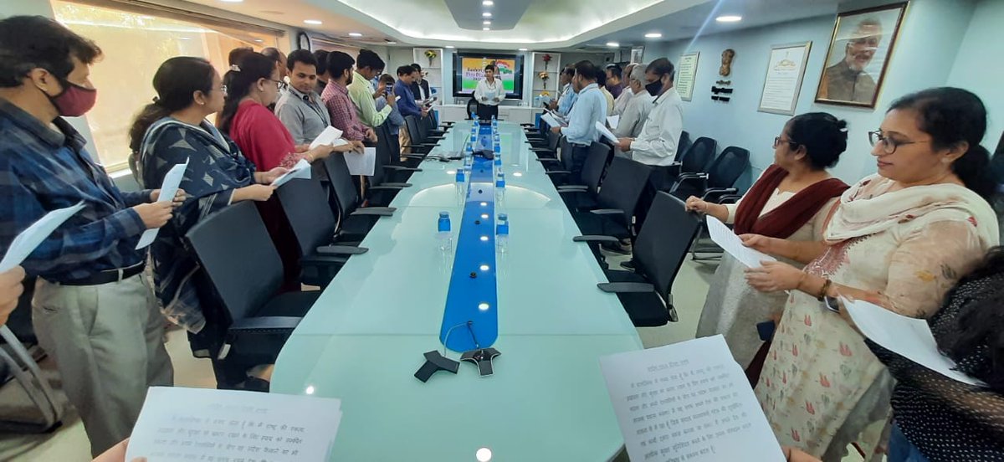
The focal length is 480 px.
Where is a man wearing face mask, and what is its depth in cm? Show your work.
Position in the image: (657, 134)
Endpoints: (638, 228), (667, 59)
Apparent size = √((667 - 638)² + (228 - 59)²) = 171 px
Actual size ≈ 122.2 cm
Distance = focal length × actual size / apparent size = 480 × 122.2 / 171 = 343.0 cm
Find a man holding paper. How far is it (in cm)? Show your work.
Position in the image: (583, 116)
Endpoints: (576, 182), (591, 62)
Apparent size = √((591 - 576)² + (182 - 62)²) = 121 px
Actual size ≈ 105.7 cm
Distance = focal length × actual size / apparent size = 480 × 105.7 / 121 = 419.3 cm
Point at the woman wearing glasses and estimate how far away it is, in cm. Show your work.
Position in the image: (202, 172)
Endpoints: (187, 330), (192, 59)
Apparent size = √((192 - 187)² + (330 - 59)²) = 271 px
Actual size ≈ 103.1 cm
Distance = focal length × actual size / apparent size = 480 × 103.1 / 271 = 182.6 cm
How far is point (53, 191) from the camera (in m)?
1.361
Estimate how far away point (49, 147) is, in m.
1.374
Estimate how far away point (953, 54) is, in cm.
269.0
